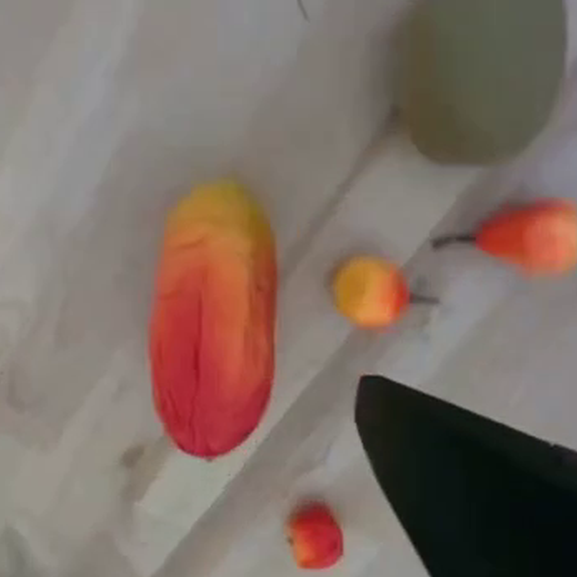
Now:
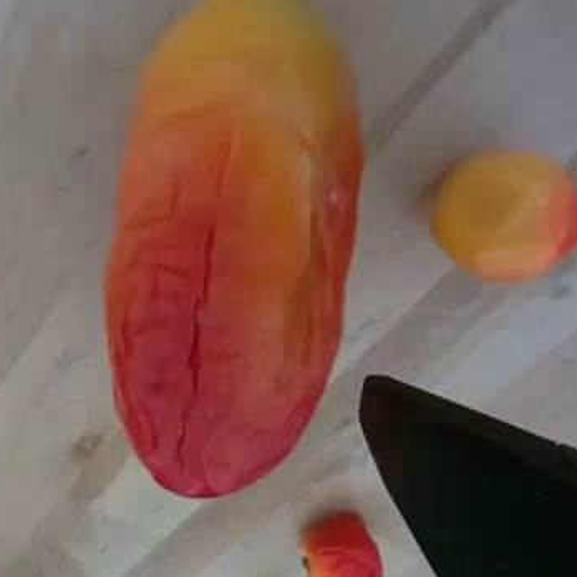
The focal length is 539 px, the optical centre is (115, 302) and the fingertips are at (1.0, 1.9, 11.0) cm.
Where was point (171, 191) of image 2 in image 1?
[181, 282]
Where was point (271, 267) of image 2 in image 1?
[231, 317]
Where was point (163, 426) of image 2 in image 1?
[181, 408]
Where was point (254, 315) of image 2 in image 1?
[225, 342]
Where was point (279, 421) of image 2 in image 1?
[244, 403]
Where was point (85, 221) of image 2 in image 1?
[130, 301]
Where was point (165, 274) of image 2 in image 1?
[179, 323]
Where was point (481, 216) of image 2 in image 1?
[352, 292]
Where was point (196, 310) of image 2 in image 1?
[195, 341]
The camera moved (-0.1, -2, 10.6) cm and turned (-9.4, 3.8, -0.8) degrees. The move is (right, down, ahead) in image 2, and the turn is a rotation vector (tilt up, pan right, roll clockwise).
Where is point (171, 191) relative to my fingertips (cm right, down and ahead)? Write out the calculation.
Match in image 1: (181, 282)
Lens distortion: small, but there's too little parallax to triangulate reliably
Depth by eye ≈ 10.1 cm
Right of the camera = (x - centre x) · depth / focal length = (171 - 115) · 10.1 / 539 = 1.0 cm
Down from the camera = (y - centre y) · depth / focal length = (191 - 302) · 10.1 / 539 = -2.1 cm
From the fingertips = (right, down, depth) - fingertips = (1.0, -2.1, 10.1) - (1.0, 1.9, 11.0) = (0.0, -4.0, -0.9) cm
Between the fingers? no
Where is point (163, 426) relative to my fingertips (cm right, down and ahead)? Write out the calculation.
Match in image 1: (181, 408)
Lens distortion: small
Corrected for the turn = (181, 408) rotated by (9.4, -3.8, 0.8) degrees = (143, 319)
Parallax in y = 319 - 426 = -107 px
Pixels from centre = 319 - 302 = 17 px
Depth = (focal length · move down - pixels from centre · move ahead) / parallax = (539 · (-2) - 17 · 10.6) / (-107) = (-1078 - 180.2) / (-107) = -1258.2 / (-107) = 11.8 cm
Right of the camera = (x - centre x) · depth / focal length = (163 - 115) · 11.8 / 539 = 1.1 cm
Down from the camera = (y - centre y) · depth / focal length = (426 - 302) · 11.8 / 539 = 2.7 cm
From the fingertips = (right, down, depth) - fingertips = (1.1, 2.7, 11.8) - (1.0, 1.9, 11.0) = (0.1, 0.8, 0.8) cm
Between the fingers? maybe
